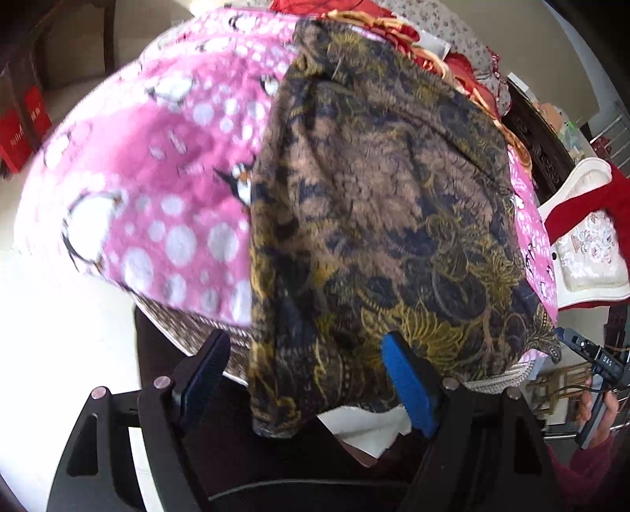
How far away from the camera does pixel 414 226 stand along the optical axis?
0.676ft

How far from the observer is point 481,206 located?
273 millimetres

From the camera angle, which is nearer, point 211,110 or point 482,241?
point 211,110

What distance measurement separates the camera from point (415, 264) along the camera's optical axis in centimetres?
19.2

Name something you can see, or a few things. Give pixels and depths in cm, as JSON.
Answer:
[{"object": "garment", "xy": [378, 205], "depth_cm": 19.8}, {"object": "pink blanket", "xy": [165, 189], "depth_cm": 13.5}]

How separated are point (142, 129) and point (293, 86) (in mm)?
161

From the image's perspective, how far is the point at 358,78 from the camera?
0.26 m

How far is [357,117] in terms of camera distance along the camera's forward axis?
23.8 cm

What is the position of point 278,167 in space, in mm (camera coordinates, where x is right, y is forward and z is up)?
(-20, 172, 78)

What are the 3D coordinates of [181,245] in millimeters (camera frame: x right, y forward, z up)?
(-73, 130, 14)

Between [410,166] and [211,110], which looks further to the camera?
[410,166]

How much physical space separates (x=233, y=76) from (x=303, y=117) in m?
0.10

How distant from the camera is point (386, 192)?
206mm

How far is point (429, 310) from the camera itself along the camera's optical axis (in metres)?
0.18

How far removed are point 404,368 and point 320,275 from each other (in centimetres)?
8.8

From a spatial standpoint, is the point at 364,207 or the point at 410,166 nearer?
the point at 364,207

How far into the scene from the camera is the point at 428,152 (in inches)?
10.17

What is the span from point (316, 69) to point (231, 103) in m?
0.14
